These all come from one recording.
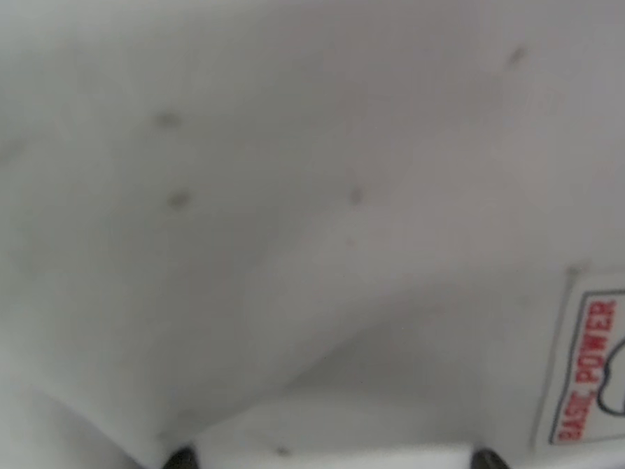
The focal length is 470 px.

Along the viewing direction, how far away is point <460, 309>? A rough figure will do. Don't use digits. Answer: Eighty-four millimetres.
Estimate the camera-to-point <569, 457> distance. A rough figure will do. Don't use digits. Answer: Ninety-five millimetres.
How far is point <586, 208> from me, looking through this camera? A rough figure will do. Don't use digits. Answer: Seventy-six millimetres.
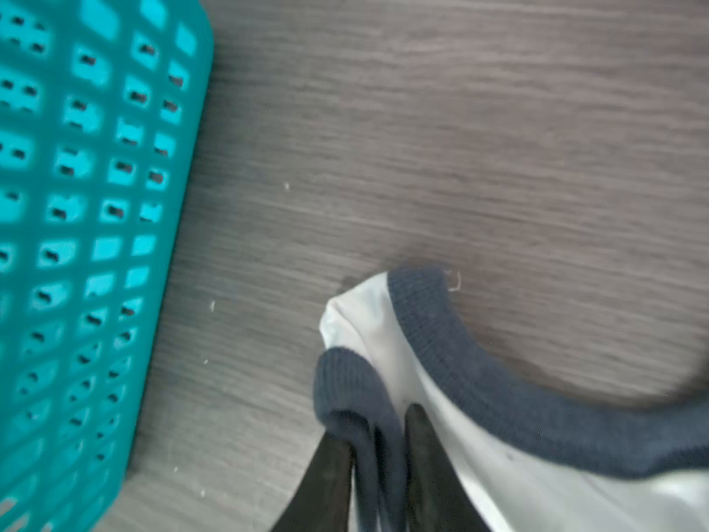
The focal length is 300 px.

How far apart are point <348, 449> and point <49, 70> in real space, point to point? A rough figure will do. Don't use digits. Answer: One hundred nine millimetres.
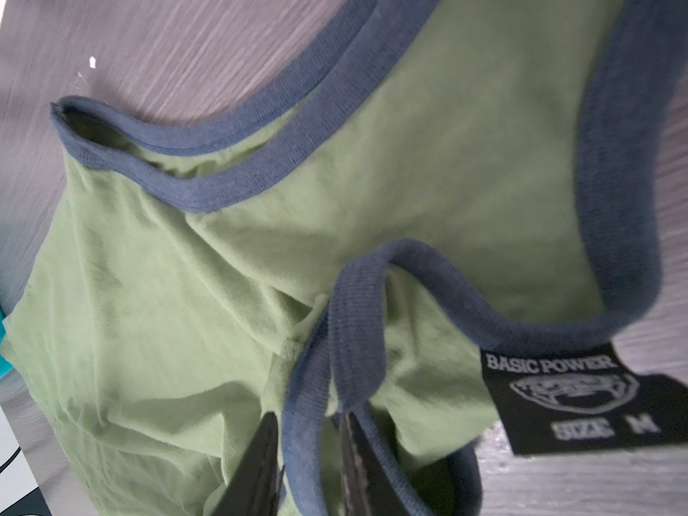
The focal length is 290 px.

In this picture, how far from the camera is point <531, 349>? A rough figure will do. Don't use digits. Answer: One hundred four millimetres.
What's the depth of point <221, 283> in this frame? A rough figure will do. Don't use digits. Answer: One hundred sixty-one millimetres.
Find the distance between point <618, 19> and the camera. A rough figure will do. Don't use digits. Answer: Eighty-seven millimetres.
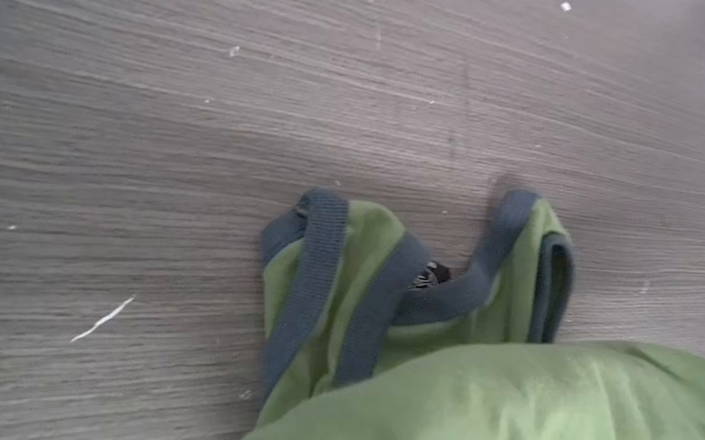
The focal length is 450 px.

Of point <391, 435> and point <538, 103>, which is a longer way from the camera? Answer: Point <538, 103>.
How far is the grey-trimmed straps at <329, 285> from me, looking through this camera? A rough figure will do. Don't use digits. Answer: One hundred ninety millimetres.
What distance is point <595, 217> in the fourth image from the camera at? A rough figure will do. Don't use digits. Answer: Three hundred fourteen millimetres.
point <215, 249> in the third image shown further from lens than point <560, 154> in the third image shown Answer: Yes.
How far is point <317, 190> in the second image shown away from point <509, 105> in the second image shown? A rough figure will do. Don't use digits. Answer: Sixty-seven millimetres.
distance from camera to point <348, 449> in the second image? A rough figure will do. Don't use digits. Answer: Seventy-eight millimetres.
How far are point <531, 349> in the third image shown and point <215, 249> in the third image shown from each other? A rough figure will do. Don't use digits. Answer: One hundred fifty-two millimetres.
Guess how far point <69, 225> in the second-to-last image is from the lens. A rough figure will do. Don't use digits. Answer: Two hundred thirty-nine millimetres.
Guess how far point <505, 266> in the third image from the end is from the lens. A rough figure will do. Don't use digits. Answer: Ninety millimetres.
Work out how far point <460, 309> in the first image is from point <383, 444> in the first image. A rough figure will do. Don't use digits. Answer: Twenty-nine millimetres.
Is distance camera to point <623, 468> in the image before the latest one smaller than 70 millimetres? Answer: No.
